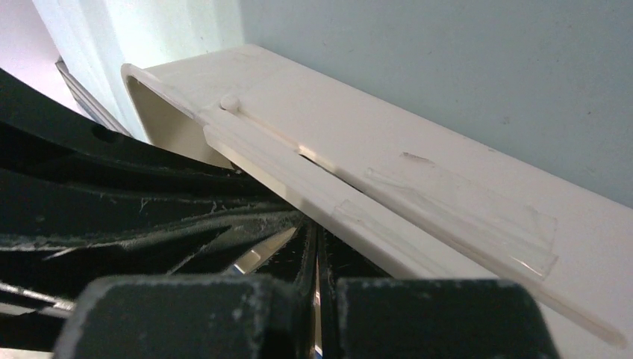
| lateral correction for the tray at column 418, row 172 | Right |
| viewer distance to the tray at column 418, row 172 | 9.5 centimeters |
